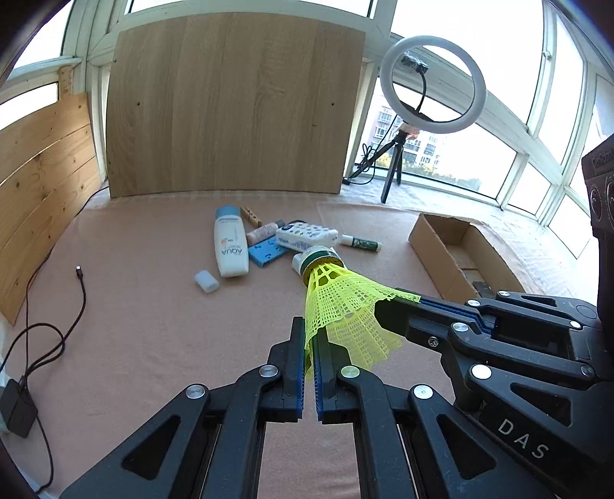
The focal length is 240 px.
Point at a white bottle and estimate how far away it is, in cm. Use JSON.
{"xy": [229, 233], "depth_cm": 32.3}
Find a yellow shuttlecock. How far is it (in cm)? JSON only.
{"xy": [342, 298], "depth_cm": 11.7}
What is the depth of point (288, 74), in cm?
36.1
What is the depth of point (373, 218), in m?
0.476
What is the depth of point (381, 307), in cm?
11.4
